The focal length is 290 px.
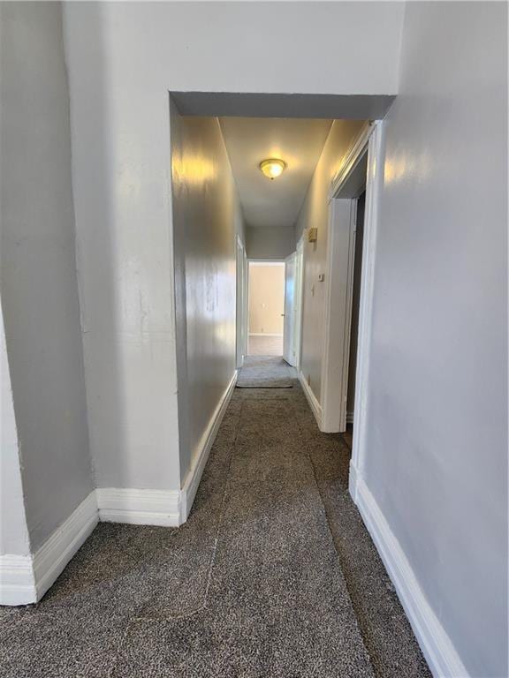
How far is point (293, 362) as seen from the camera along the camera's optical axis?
493 centimetres

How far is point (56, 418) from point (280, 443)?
1.54 metres

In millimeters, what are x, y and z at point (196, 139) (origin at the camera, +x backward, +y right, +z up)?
(-1698, -335, 1157)

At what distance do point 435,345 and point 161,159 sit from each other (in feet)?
4.15

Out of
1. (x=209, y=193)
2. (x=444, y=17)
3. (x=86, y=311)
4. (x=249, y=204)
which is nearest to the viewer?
(x=444, y=17)

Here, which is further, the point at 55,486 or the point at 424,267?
the point at 55,486

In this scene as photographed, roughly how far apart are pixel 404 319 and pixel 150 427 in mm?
1201

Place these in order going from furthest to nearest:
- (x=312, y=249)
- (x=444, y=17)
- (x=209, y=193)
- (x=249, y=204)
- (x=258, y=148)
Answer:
(x=249, y=204)
(x=312, y=249)
(x=258, y=148)
(x=209, y=193)
(x=444, y=17)

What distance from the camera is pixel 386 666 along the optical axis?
2.86 feet

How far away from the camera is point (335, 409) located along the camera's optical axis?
242cm

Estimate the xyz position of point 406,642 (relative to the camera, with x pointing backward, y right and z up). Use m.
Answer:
(-0.94, 0.49, -0.97)

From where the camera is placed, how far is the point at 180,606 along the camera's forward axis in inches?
40.7

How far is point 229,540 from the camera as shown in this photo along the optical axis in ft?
4.36

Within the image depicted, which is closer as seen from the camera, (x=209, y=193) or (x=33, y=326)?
(x=33, y=326)

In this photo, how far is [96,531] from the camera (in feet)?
4.51

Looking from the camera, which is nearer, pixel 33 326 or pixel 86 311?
pixel 33 326

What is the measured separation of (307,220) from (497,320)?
328cm

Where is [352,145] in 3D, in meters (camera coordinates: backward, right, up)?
(-1.75, 0.58, 1.16)

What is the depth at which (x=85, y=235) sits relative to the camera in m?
1.27

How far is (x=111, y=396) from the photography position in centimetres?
138

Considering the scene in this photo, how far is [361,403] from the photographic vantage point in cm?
153

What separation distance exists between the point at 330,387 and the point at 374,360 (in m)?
1.01

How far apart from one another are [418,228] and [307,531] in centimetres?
138
